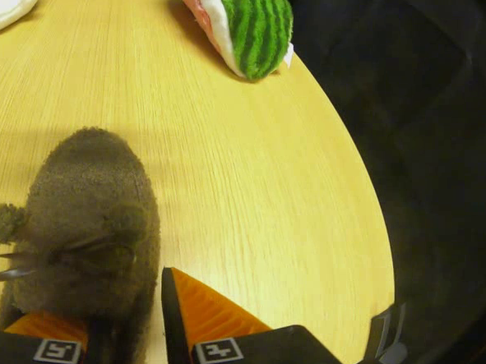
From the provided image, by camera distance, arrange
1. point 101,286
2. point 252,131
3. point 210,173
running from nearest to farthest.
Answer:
point 101,286
point 210,173
point 252,131

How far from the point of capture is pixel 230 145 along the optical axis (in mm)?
264

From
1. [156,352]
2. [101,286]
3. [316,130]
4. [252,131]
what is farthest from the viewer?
[316,130]

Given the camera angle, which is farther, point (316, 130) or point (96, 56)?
point (316, 130)

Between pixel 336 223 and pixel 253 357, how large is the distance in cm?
22.3

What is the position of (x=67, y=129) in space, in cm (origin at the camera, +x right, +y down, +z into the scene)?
(-15.2, -5.4, 19.6)

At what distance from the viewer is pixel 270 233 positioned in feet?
0.768

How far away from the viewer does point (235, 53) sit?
0.937 ft

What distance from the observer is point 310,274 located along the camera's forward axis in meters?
0.230

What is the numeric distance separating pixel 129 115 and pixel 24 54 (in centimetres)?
18.2

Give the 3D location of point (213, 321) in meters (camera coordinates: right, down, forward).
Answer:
(-0.007, 0.065, 0.097)

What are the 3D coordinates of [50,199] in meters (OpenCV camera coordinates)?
(-0.091, 0.011, 0.106)

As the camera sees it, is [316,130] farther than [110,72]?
Yes

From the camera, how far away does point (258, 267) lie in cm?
21.4

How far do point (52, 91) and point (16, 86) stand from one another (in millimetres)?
46

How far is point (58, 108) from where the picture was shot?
0.201 meters

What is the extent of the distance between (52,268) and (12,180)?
0.410 feet

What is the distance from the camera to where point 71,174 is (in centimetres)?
11.9

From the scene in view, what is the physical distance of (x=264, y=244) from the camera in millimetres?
226

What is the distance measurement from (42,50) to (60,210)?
0.282 meters

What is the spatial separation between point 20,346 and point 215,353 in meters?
0.062

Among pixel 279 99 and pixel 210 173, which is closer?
pixel 210 173

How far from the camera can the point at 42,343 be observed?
0.176ft
